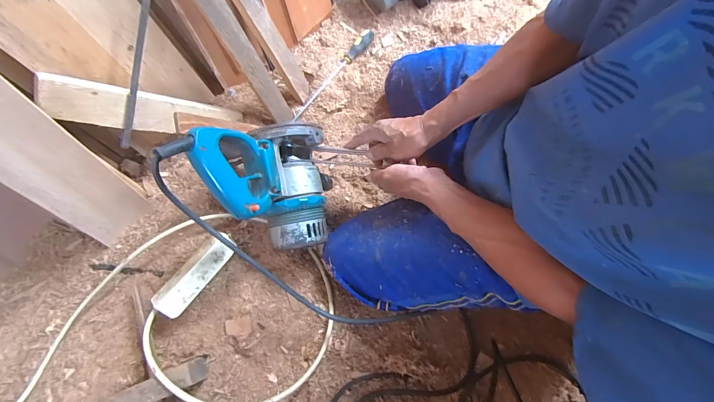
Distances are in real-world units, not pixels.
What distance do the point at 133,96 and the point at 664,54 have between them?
70.4 cm

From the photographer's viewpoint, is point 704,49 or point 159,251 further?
point 159,251

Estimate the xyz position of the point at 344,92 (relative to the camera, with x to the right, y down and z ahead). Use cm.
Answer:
(-3.0, -25.9, 79.5)

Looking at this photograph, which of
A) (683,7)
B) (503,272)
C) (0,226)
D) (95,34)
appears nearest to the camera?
(683,7)

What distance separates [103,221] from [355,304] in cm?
47.9

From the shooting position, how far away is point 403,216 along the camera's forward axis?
0.539 metres

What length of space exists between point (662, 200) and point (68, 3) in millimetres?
770

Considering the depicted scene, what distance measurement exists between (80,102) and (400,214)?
21.66 inches

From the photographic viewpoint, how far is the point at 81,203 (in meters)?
0.552

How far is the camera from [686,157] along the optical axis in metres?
0.210

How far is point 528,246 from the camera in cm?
38.4

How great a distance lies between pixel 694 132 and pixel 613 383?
0.210 meters

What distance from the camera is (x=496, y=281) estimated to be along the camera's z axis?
45.3 cm

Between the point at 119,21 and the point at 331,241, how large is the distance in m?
0.526

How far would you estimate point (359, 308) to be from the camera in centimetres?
63.2

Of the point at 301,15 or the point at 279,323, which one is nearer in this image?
the point at 279,323

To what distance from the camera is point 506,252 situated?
40.0 centimetres

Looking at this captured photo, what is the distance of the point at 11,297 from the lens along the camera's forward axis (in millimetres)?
625

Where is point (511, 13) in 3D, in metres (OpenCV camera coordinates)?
(0.433, -0.523, 0.927)

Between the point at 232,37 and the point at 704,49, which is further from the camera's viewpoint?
the point at 232,37

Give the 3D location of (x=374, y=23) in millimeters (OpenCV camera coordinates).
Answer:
(45, -473, 882)

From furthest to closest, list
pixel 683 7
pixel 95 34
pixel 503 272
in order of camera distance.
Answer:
pixel 95 34 > pixel 503 272 > pixel 683 7

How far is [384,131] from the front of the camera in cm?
52.4
